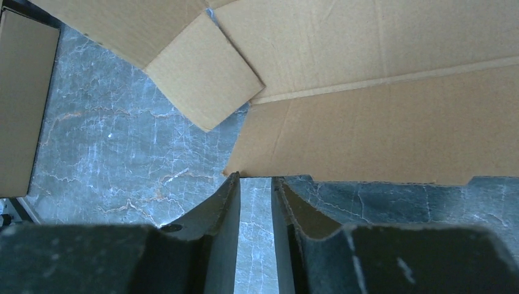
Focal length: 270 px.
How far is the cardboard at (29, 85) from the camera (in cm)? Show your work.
True size ≈ 24.0 cm
Opposite edges: (29, 18), (29, 184)
Apparent size = 184 - 18 = 166 px
Distance from the camera = focal length * true size / apparent size = 270 * 24.0 / 166 = 39.0 cm
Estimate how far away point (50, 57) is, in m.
0.385
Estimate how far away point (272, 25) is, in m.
0.143
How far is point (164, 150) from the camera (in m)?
0.234
